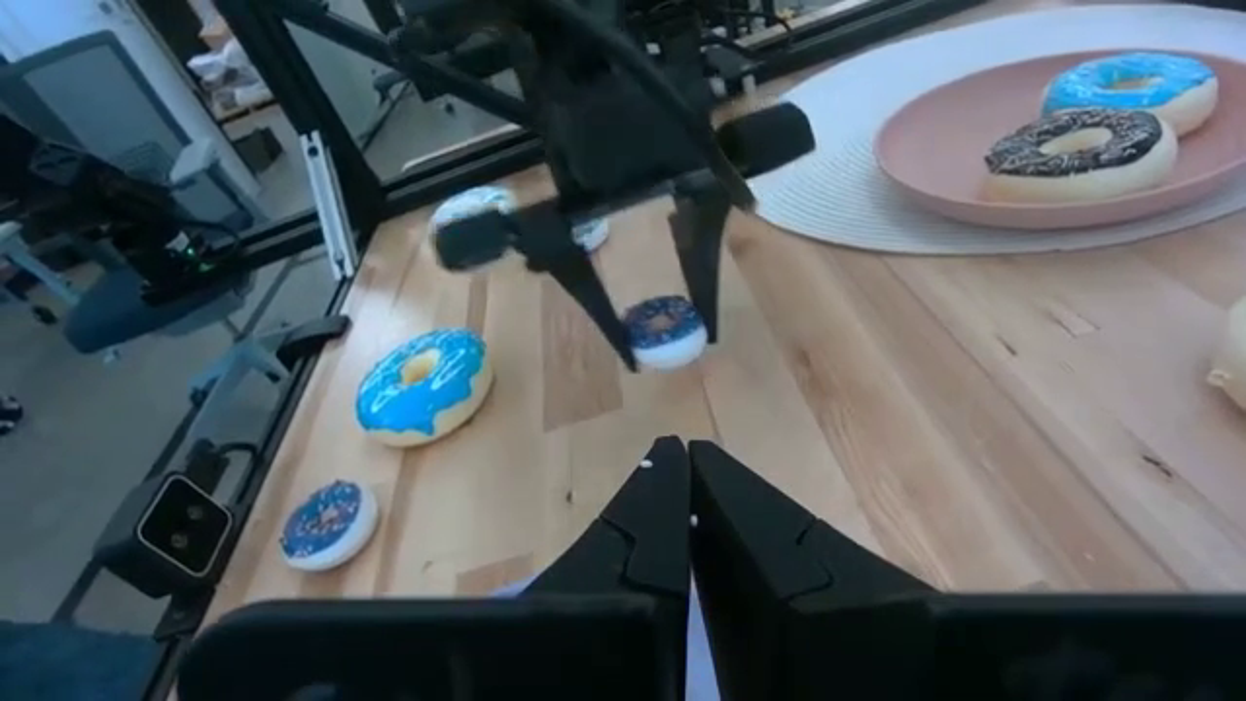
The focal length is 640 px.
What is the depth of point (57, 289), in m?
2.884
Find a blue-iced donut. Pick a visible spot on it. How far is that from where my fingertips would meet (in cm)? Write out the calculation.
Where the fingertips would meet: pixel (685, 463), depth ≈ 10.9 cm
Blue-iced donut: pixel (664, 322), depth ≈ 31.7 cm
Ahead = object depth − fingertip depth = 31.7 − 10.9 = 20.8 cm
Right of the fingertips ≈ 1.0 cm
Down from the fingertips ≈ -3.5 cm
Total distance = √(ahead² + right² + down²) = √(20.8² + 1.0² + (-3.5)²) = 21.1 cm
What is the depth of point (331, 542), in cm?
30.6
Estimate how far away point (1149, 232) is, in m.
0.310
